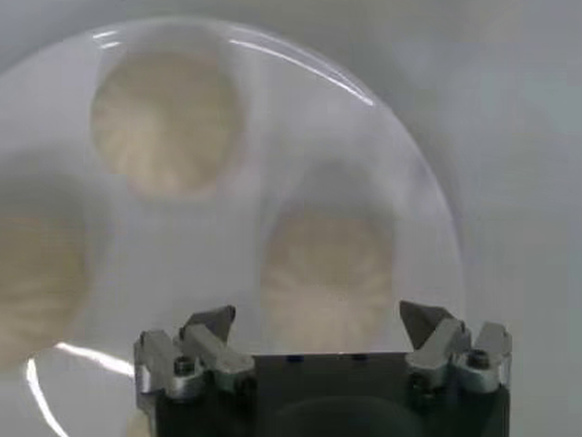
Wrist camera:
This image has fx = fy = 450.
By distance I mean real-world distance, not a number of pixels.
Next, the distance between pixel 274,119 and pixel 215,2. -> 9.0 centimetres
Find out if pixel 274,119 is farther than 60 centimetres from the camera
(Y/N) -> N
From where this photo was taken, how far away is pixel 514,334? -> 29.8 centimetres
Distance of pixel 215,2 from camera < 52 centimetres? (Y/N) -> Y
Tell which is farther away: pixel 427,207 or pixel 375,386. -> Pixel 427,207
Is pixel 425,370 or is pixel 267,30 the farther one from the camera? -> Pixel 267,30
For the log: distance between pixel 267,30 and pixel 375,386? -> 23.7 centimetres
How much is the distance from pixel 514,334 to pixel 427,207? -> 10.8 centimetres
